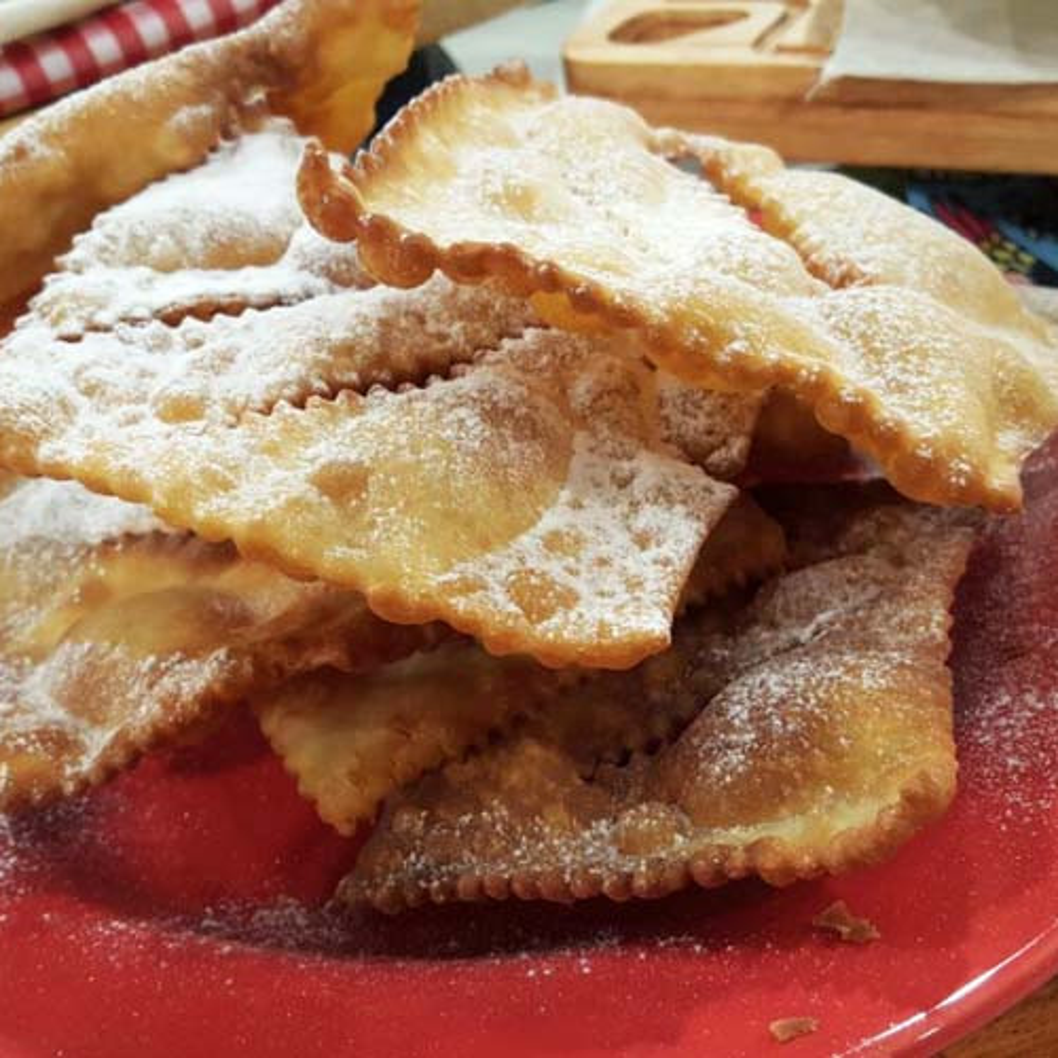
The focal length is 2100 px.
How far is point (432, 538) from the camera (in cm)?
32.4
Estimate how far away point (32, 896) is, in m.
0.35
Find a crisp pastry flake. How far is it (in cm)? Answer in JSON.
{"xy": [739, 756], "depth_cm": 33.2}
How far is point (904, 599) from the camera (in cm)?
35.6
